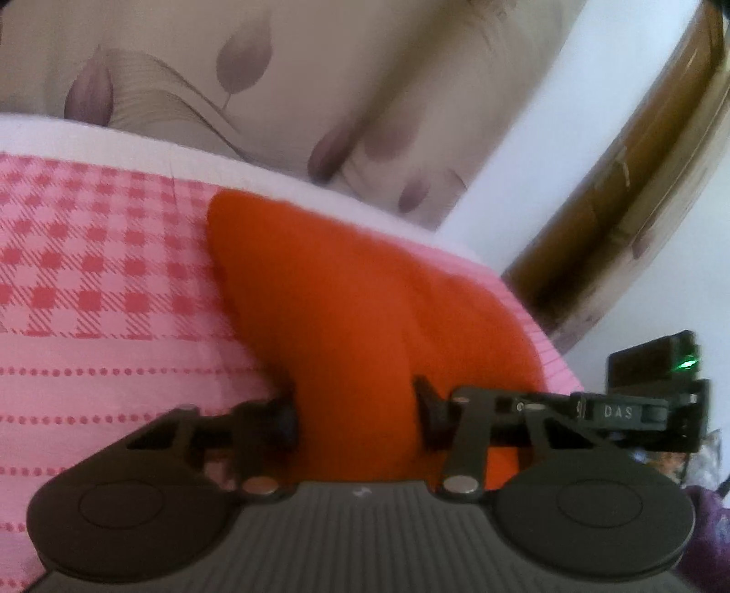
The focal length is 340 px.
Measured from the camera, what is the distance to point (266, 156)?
0.355 meters

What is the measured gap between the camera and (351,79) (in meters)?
0.323

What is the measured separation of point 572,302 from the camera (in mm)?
1068

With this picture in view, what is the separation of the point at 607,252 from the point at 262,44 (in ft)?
4.024

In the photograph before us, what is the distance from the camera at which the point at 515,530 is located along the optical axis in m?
0.046

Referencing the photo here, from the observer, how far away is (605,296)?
1031 millimetres

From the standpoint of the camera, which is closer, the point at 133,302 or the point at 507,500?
the point at 507,500

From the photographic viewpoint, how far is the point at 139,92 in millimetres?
221

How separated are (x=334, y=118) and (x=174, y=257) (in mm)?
268

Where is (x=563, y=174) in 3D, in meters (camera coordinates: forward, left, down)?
(0.640, -0.442, -0.290)

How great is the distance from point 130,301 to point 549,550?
7.47 inches

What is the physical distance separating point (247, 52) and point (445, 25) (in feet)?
0.740

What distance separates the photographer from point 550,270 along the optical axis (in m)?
0.961

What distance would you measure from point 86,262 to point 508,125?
561mm

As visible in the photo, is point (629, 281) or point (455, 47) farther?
point (629, 281)

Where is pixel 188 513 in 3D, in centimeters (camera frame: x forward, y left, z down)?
(4.7, 3.4, 3.9)

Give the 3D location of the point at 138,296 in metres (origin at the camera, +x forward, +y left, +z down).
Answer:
(0.148, 0.121, -0.003)

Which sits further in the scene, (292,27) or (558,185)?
(558,185)

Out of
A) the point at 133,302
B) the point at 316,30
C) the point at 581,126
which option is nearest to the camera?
the point at 133,302

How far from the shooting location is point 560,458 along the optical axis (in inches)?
2.42

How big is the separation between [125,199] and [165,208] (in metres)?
0.033

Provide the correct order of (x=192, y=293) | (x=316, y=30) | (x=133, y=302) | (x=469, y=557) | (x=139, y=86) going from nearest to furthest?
1. (x=469, y=557)
2. (x=133, y=302)
3. (x=192, y=293)
4. (x=139, y=86)
5. (x=316, y=30)

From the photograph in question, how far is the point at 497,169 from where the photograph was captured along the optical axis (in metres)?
0.543
